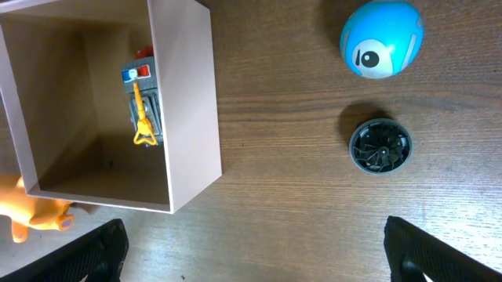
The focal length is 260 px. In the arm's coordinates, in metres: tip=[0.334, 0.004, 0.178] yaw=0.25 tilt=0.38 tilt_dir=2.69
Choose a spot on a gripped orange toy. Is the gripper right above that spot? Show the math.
Gripped orange toy: pixel (34, 212)
Spot straight below the gripper: (300, 141)
Offset right in the picture ≈ -0.347 m
Offset up in the picture ≈ -0.110 m
Picture right, in the arm's axes = (cos(yaw), sin(yaw)) = (cos(0.25), sin(0.25)) = (0.969, 0.247)
Picture up, in the arm's axes = (-sin(yaw), cos(yaw)) = (-0.247, 0.969)
Move = offset right × picture right + offset up × picture up = -0.347 × (0.969, 0.247) + (-0.110) × (-0.247, 0.969) = (-0.309, -0.192) m
Goal = tip + move = (0.334, 0.004) + (-0.309, -0.192) = (0.025, -0.188) m
Length of the move = √((-0.309)² + (-0.192)²) = 0.364 m
Lined up (within 0.02 m)? 0.364 ≥ 0.02, so no
